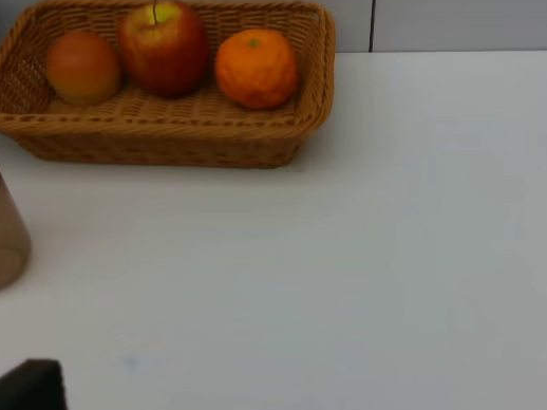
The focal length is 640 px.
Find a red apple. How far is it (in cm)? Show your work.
Position in the image: (164, 42)
Edge pixels: (124, 61), (206, 36)
Size in the image = sqrt((206 - 124)**2 + (61 - 36)**2) = 86 px
Real size ~ 7.8 cm
Depth = focal length * real size / size in the image = 640 * 7.8 / 86 = 58.0 cm
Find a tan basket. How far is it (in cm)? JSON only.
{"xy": [199, 128], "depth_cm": 50.3}
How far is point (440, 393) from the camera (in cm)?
42.2
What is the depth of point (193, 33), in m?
0.584
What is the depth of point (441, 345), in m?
0.447
